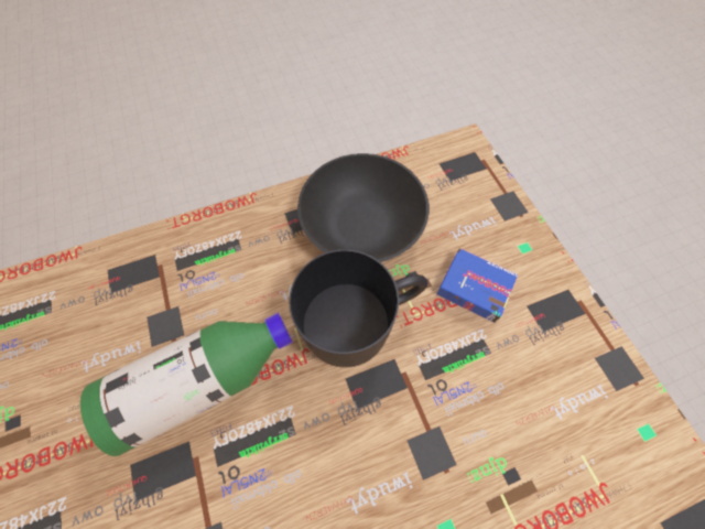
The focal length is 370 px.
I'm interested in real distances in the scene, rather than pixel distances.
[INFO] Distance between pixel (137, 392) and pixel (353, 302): 198 mm
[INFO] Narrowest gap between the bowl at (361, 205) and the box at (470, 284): 42 mm
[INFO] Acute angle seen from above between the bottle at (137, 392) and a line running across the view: 28 deg
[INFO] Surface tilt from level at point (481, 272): 0 deg
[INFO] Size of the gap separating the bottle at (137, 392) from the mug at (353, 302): 9 mm
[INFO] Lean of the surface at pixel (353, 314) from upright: 90 deg
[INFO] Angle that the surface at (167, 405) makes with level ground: 42 deg
